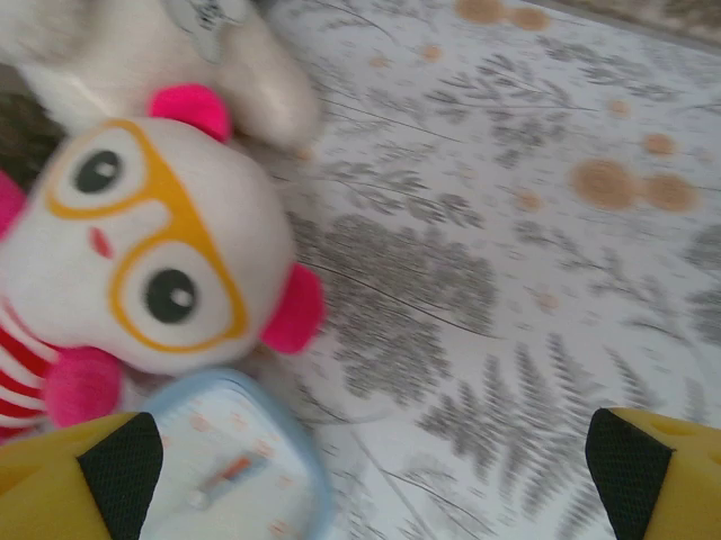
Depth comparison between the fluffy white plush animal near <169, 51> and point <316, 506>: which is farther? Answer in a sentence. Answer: The fluffy white plush animal near <169, 51> is the more distant one.
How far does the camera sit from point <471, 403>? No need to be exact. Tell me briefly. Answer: Close to 222 millimetres.
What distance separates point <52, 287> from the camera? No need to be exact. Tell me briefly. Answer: It's roughly 164 millimetres from the lens.
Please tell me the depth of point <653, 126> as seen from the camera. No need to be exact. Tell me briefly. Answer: The depth is 299 millimetres.
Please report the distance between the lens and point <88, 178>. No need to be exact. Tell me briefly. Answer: About 174 millimetres.
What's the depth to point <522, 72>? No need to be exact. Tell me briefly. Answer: About 321 millimetres from the camera.
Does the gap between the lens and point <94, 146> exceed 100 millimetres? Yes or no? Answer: Yes
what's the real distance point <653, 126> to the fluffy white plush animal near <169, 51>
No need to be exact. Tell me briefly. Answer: The distance is about 306 millimetres.
